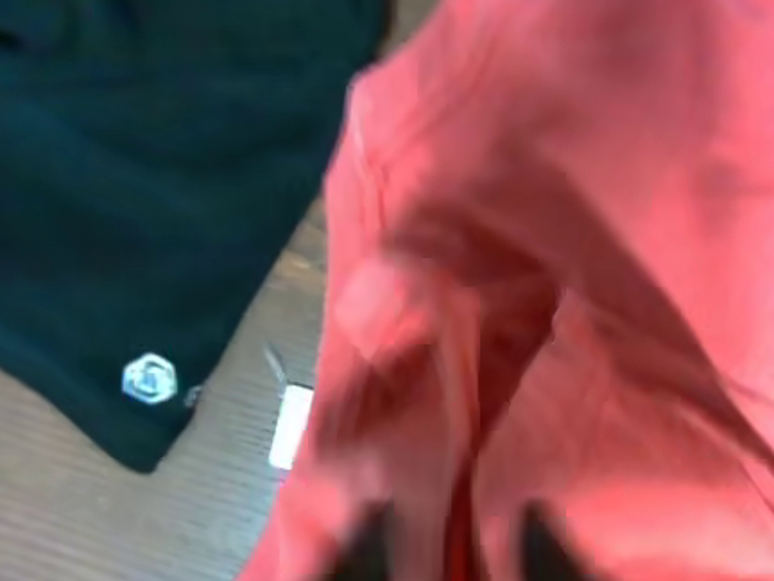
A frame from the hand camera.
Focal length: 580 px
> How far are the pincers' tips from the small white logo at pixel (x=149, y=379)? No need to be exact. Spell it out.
Sixteen centimetres.
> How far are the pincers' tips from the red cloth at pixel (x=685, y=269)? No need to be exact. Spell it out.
Fourteen centimetres.
